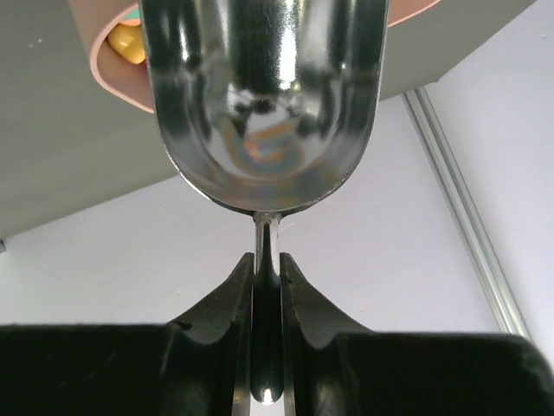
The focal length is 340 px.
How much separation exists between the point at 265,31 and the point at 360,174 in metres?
0.529

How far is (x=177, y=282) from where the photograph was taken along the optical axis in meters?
0.538

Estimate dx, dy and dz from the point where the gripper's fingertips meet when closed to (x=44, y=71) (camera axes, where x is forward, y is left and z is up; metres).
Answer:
(0.031, 0.121, 0.095)

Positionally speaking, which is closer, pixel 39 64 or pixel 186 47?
pixel 186 47

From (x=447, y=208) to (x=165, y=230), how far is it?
19.35 inches

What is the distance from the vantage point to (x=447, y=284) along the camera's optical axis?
59.5cm

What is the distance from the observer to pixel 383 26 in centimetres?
9.2

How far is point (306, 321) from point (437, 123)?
61.5 centimetres

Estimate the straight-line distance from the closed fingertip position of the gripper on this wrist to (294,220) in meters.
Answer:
0.424

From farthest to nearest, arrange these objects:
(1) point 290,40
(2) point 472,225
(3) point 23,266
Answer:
(2) point 472,225 > (3) point 23,266 > (1) point 290,40

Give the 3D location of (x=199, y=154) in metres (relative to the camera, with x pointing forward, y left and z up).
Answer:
(0.102, 0.023, 0.017)

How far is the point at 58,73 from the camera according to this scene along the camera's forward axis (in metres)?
0.186

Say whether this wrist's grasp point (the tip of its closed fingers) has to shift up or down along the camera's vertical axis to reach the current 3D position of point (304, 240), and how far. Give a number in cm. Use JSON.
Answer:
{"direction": "down", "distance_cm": 2.9}

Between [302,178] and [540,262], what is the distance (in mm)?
563

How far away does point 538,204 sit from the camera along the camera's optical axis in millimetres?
470

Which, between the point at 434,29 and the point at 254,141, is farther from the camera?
the point at 434,29

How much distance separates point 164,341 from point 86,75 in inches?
8.42

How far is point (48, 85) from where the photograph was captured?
0.192 m

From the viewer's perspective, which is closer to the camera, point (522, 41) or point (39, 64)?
point (39, 64)

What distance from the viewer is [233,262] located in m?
0.552

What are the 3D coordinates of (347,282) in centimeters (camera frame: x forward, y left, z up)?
(57.4, -11.9, -12.2)

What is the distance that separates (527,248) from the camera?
0.516 m

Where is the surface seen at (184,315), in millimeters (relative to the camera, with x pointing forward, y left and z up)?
(82, 22, -25)

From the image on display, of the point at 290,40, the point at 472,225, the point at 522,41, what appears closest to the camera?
the point at 290,40

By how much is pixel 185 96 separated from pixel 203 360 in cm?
7.5

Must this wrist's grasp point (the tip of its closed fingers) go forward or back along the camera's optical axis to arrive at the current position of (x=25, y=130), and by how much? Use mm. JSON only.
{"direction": "forward", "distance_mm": 79}

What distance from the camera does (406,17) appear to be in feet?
0.592
